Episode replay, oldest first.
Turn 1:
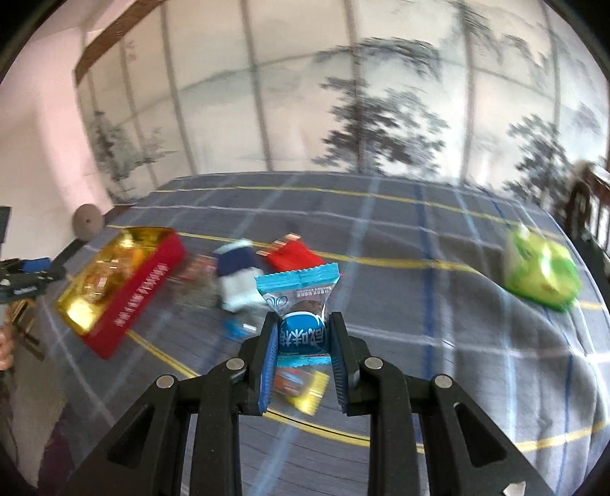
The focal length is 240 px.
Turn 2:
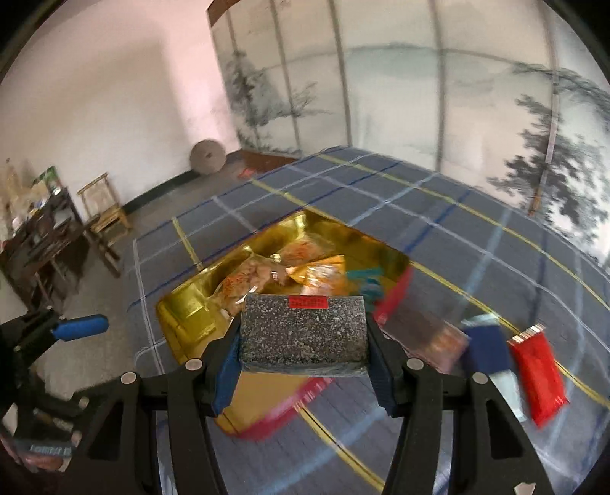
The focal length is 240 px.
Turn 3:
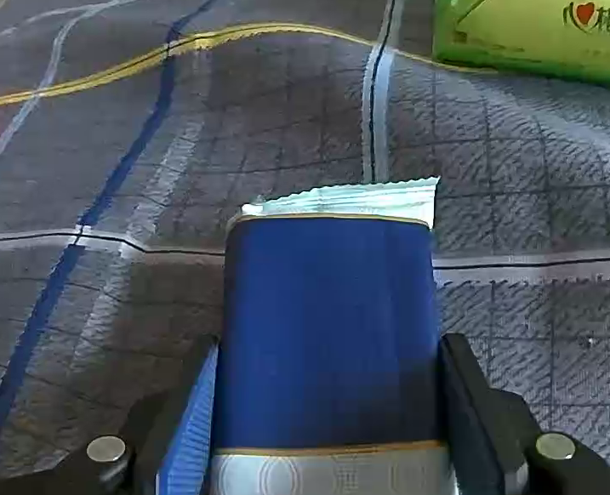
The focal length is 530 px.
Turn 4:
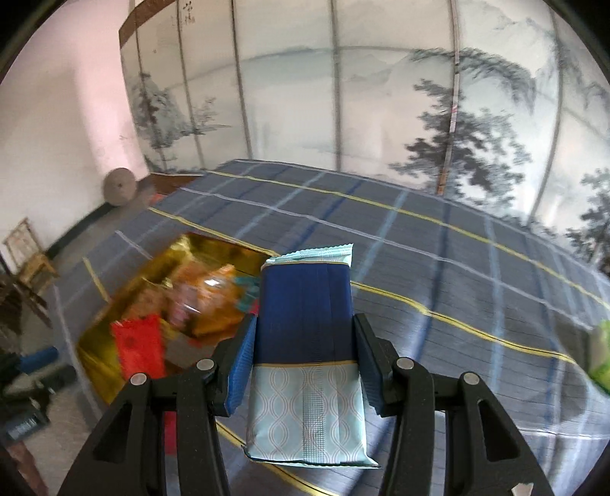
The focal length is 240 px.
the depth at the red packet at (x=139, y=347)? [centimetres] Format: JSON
{"result_cm": 18.9}

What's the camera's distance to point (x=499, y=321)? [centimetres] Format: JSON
{"result_cm": 21.7}

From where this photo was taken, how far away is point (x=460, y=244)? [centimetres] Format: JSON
{"result_cm": 33.8}

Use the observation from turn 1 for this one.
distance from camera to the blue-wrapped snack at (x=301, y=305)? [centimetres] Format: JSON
{"result_cm": 11.4}

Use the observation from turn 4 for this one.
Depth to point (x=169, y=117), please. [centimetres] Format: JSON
{"result_cm": 132.2}

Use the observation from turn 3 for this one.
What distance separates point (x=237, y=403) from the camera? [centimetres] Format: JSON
{"result_cm": 10.3}

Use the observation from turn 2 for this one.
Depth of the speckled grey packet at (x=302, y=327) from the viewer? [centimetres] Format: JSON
{"result_cm": 10.1}

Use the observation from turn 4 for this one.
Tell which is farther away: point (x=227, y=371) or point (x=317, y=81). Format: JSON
{"result": "point (x=317, y=81)"}

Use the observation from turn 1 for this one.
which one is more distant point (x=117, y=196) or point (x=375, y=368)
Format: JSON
{"result": "point (x=117, y=196)"}

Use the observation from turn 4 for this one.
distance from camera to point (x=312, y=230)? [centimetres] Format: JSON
{"result_cm": 38.5}

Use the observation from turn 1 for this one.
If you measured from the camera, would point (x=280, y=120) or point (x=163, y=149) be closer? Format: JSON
{"result": "point (x=280, y=120)"}

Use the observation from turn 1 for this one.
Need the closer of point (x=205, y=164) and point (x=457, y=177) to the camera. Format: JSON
{"result": "point (x=457, y=177)"}

